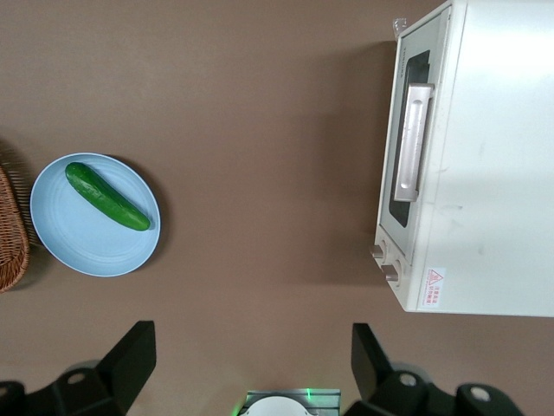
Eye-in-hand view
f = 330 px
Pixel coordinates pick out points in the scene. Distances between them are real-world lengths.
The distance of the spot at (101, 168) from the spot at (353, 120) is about 17.1 in.
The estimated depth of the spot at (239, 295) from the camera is 25.4 in.
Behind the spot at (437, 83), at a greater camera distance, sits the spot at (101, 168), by 8.4 in.
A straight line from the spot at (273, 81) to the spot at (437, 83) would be 10.5 in long.
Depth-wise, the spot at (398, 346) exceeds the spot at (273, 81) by 5.6 in.
